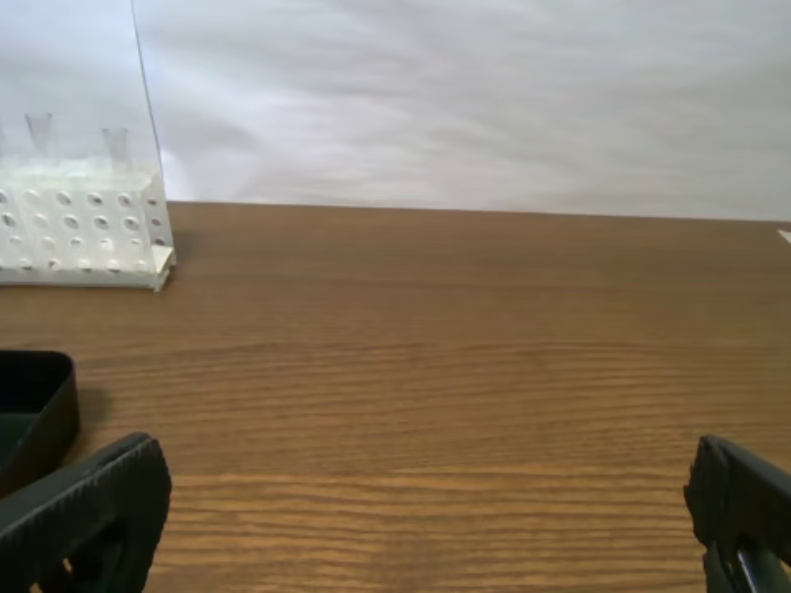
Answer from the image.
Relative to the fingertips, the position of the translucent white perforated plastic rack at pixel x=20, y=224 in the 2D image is higher.
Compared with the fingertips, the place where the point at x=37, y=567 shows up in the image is lower.
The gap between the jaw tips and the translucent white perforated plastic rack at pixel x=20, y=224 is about 44.5 cm.
